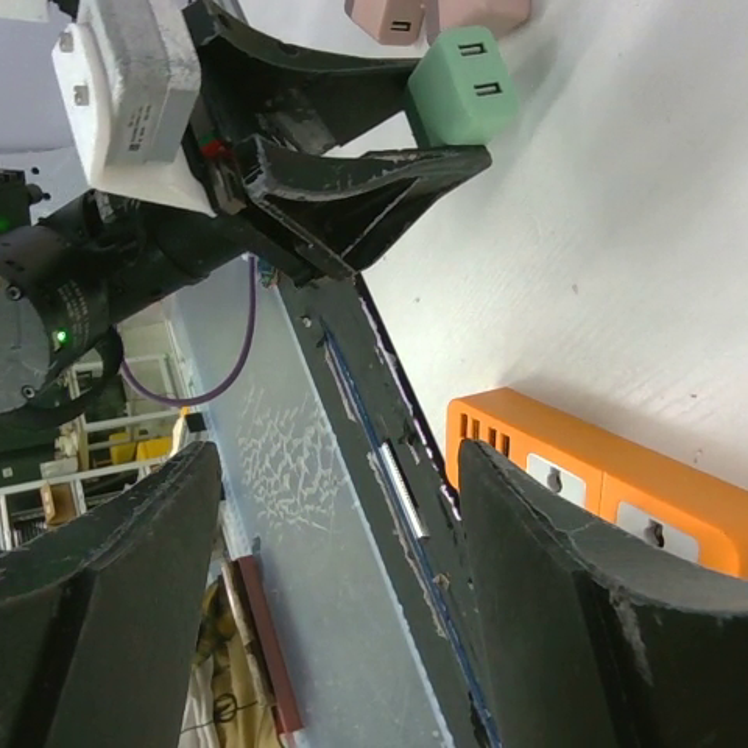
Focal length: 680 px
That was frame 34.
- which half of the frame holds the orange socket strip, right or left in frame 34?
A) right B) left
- A)
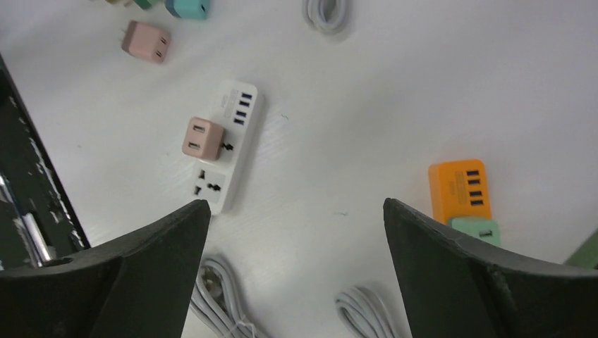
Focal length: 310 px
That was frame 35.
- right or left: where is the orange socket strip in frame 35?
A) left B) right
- B)
